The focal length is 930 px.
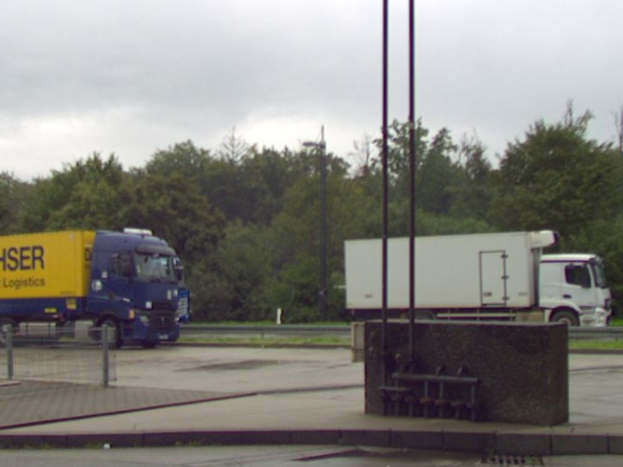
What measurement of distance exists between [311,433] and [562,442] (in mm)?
2407

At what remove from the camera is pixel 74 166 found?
56038mm

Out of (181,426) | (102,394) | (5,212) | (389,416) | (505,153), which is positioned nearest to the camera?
(181,426)

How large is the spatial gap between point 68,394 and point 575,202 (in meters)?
34.5

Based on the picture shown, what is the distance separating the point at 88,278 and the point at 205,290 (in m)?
20.2

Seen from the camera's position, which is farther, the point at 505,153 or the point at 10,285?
the point at 505,153

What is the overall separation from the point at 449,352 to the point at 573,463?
2.00 m

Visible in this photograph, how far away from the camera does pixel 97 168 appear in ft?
182

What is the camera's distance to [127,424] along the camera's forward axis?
33.0ft

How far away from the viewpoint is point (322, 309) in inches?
1768

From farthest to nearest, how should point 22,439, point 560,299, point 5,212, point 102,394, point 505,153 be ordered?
point 5,212 > point 505,153 > point 560,299 > point 102,394 > point 22,439

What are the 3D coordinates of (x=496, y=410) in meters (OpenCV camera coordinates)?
(1.94, 1.83, 10.11)

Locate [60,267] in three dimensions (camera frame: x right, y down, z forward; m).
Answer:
(-8.64, 1.10, 31.19)

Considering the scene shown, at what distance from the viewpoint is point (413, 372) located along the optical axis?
10.5 meters

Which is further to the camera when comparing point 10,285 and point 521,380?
point 10,285

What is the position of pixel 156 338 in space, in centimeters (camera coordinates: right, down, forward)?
(-513, 337, 3026)

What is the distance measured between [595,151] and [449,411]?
36781mm

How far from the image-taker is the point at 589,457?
9.14 metres

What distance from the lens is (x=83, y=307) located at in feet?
101

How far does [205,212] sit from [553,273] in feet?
85.4

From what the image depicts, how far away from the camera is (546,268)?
120 ft

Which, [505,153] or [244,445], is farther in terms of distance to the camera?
[505,153]

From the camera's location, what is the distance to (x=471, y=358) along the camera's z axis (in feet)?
33.8
